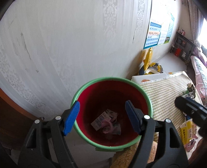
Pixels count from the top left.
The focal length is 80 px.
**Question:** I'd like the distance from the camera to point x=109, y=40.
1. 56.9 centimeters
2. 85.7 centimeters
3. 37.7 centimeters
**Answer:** 3

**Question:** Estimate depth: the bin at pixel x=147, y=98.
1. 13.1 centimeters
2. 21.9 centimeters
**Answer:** 2

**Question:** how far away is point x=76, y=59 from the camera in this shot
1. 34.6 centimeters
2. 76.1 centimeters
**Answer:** 1

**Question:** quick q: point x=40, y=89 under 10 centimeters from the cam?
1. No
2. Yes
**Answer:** 1

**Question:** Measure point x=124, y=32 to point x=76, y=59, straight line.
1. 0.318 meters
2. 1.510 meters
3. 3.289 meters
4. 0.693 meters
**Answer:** 1

